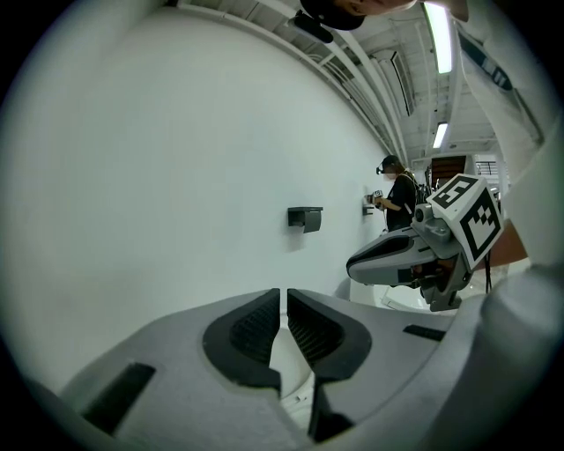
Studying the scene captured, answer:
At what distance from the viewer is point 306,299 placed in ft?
0.299

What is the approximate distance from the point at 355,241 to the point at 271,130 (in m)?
1.245

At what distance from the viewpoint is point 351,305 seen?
70 mm

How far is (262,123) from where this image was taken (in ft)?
1.904

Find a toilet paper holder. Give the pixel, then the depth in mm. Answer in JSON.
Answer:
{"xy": [305, 217], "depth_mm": 632}

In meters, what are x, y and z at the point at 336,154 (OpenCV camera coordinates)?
(0.466, -0.600, 1.009)

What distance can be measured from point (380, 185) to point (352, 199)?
1.392 m

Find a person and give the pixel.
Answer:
[401,198]

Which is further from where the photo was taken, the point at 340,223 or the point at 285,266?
the point at 340,223

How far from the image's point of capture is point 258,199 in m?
0.595

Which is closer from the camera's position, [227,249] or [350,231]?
[227,249]

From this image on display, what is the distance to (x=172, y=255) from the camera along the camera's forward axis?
387mm

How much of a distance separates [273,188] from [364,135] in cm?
193.6

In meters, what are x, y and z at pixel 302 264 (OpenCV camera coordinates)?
(0.130, 0.242, 0.786)

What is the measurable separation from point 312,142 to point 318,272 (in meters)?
0.910

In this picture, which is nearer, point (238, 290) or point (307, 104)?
point (238, 290)

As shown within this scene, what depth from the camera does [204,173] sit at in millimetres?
446

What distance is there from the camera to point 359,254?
0.567ft

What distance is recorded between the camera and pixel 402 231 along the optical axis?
15.8 centimetres
